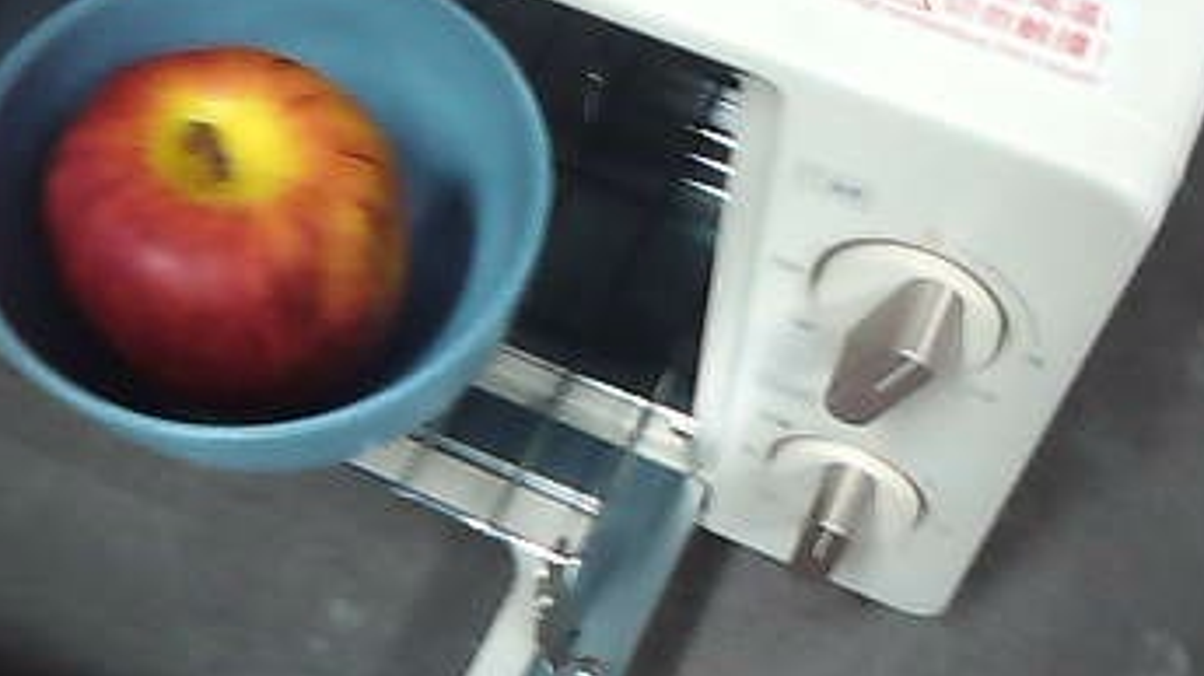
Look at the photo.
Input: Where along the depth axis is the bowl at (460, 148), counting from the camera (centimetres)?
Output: Approx. 35.6 cm
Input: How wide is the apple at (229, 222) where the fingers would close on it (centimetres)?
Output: Approx. 7.2 cm
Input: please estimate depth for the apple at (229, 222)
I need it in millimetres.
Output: Approx. 307 mm
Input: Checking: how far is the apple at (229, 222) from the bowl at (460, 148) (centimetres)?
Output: Approx. 6.8 cm
